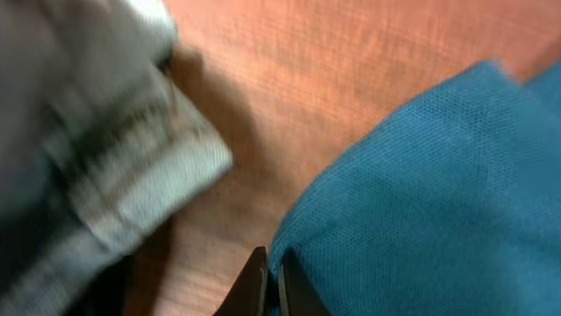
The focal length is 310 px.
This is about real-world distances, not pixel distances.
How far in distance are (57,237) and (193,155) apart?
34 millimetres

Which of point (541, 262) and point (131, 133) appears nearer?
point (131, 133)

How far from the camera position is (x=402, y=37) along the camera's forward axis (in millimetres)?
127

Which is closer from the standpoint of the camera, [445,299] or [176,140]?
[176,140]

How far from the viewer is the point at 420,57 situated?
0.126 metres

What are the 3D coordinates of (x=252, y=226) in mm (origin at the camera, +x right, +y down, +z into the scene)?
(-11, 26, 114)

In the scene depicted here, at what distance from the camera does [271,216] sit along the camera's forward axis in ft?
0.377

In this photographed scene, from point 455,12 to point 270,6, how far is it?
0.260 ft

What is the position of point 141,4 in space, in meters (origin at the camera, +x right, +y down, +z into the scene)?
(-0.032, -0.036, 0.070)

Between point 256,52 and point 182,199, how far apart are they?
0.074 metres

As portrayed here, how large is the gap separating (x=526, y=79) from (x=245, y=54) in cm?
11.7

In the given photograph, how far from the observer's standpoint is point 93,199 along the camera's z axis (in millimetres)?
66

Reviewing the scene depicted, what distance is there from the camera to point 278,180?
0.383 feet

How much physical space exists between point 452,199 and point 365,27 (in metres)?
0.078

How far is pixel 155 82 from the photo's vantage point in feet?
0.249

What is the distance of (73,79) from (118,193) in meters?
0.027

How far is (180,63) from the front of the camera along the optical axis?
4.76 inches

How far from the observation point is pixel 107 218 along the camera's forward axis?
0.218ft

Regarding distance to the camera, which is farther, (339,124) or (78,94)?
(339,124)

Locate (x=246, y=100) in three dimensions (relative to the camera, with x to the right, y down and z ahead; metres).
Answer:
(-0.013, -0.023, 0.121)

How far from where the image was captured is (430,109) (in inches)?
4.81
